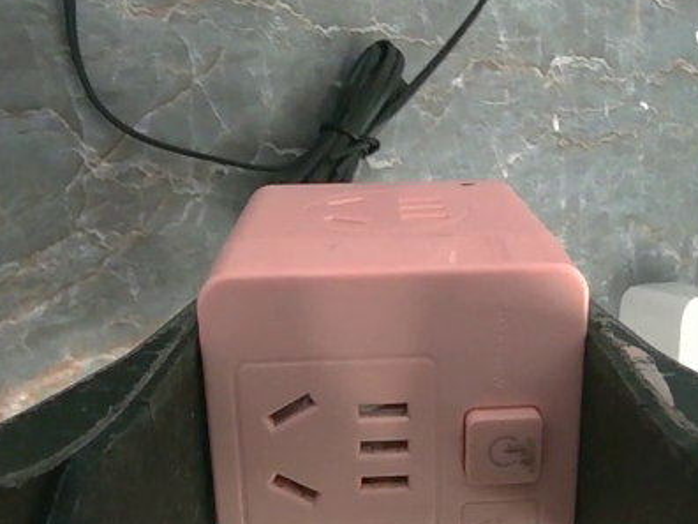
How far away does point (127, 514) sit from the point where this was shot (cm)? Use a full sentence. Relative to the camera, point (127, 514) sits at a depth of 8.9cm.
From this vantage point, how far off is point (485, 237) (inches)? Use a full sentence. From the viewpoint of this photo, point (485, 237) is 4.8in away.
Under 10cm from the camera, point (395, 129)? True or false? False.
